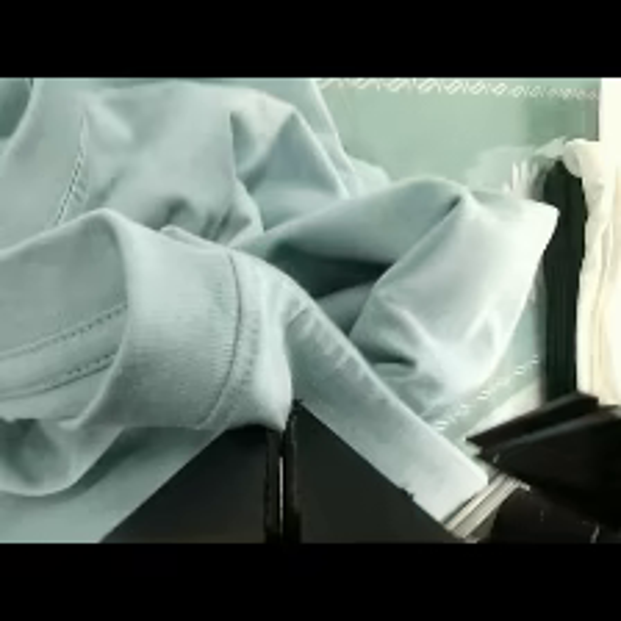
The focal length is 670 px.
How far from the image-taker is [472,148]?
1.501ft

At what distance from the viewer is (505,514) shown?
543 mm

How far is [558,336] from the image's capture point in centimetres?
60.0

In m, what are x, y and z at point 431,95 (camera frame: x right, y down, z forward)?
(0.088, -0.141, 0.414)

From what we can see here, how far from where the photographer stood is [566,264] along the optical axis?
59.2 cm

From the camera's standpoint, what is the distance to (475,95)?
1.488 ft

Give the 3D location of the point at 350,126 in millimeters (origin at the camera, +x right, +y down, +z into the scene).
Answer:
(33, -105, 357)

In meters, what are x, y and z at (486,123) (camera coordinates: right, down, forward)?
(0.139, -0.140, 0.469)

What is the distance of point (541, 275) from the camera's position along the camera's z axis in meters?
0.57

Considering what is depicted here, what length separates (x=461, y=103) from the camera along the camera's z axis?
442 millimetres

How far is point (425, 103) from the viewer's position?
0.41m

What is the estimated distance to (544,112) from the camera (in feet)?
1.76
